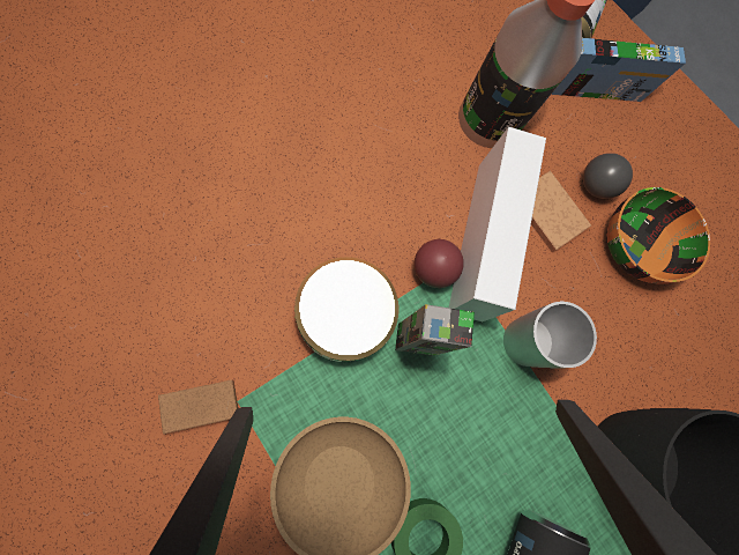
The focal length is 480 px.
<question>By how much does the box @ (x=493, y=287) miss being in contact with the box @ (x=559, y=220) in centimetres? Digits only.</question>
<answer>0.4</answer>
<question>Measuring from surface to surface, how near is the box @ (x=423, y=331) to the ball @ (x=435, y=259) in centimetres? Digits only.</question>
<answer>3.3</answer>
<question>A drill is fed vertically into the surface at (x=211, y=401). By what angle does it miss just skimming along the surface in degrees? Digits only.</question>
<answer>90</answer>
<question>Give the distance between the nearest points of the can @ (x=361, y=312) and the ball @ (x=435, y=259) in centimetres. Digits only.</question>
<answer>2.6</answer>
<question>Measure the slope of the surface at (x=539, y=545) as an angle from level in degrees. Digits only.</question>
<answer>44</answer>
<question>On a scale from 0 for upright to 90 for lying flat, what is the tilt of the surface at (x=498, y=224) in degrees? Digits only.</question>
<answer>90</answer>
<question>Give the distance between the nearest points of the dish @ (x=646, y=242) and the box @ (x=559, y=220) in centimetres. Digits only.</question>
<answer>1.4</answer>
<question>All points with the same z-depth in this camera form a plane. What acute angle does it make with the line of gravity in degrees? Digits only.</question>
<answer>76</answer>
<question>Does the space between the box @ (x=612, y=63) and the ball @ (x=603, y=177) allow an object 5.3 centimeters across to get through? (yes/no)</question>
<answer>Yes.</answer>
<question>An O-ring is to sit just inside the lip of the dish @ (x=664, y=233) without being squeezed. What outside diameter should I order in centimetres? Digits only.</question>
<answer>8.6</answer>
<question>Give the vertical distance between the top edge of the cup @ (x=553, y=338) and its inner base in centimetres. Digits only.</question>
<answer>6.1</answer>
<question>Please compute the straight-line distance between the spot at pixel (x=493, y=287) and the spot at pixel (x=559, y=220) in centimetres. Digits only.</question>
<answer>13.9</answer>
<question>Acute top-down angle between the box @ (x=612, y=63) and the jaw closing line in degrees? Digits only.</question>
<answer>2</answer>
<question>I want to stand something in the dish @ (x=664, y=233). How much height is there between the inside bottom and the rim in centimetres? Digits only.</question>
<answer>3.2</answer>
